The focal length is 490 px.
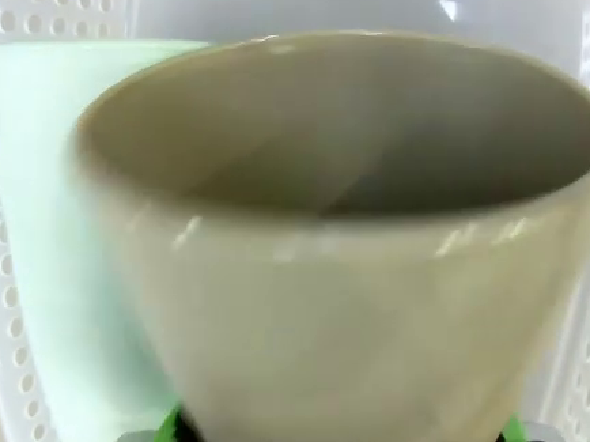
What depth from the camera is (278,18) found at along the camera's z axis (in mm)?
177

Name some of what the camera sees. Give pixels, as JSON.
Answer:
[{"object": "mint cup", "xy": [55, 234]}]

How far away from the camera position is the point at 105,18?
182 millimetres

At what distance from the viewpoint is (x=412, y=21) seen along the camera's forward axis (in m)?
0.161

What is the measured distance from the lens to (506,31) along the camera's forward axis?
15.1cm

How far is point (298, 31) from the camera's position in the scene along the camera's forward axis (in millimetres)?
175

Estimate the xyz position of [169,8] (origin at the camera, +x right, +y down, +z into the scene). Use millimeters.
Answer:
(-54, -89, 192)

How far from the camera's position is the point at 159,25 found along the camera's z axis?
0.637 feet

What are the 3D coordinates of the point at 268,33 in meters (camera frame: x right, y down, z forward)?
(-0.011, -0.071, 0.179)

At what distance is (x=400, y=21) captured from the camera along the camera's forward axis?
0.163 metres

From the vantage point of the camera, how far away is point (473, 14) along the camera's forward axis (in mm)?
154
